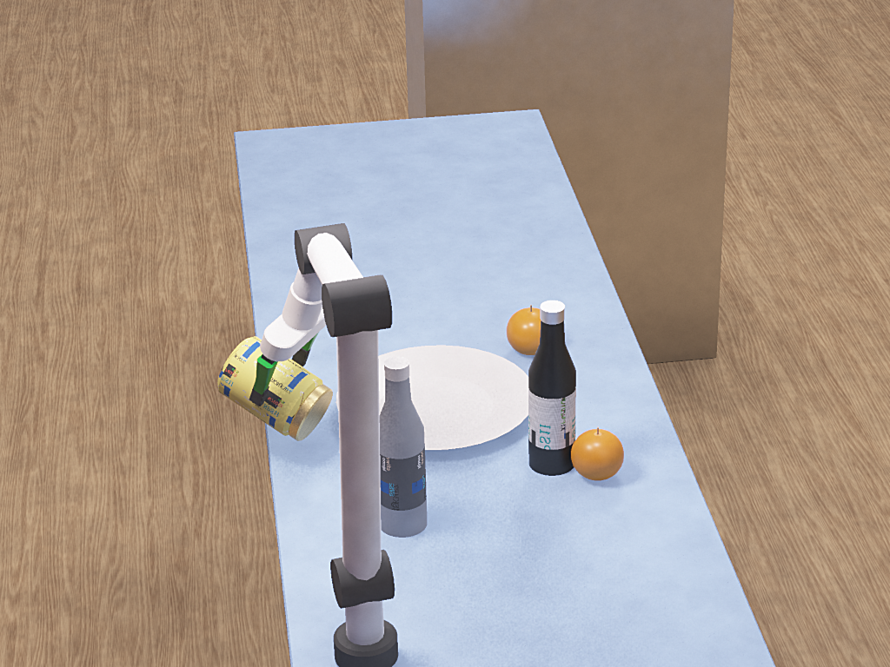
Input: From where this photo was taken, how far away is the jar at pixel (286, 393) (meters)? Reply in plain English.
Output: The depth is 2.6 m.
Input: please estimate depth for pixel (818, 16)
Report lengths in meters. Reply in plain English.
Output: Around 5.9 m.
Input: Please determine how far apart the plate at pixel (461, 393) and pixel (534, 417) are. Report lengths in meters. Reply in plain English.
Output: Around 0.2 m, point to point.
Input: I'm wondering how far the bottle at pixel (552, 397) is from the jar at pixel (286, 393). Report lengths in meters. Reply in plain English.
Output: 0.3 m or so.
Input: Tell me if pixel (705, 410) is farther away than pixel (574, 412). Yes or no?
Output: yes
